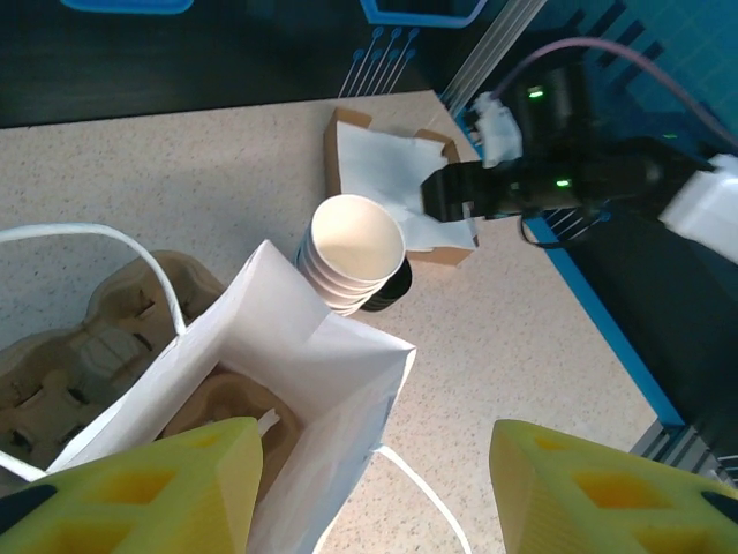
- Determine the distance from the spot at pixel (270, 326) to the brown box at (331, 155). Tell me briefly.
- Straight line: 0.394 m.
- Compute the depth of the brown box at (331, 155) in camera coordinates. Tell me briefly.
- I'd say 0.646 m.
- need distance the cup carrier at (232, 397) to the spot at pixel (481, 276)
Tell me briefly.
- I'd say 0.421 m.
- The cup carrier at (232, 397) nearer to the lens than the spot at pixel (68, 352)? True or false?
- False.
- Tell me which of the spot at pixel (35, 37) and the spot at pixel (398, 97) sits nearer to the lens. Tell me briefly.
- The spot at pixel (35, 37) is in front.
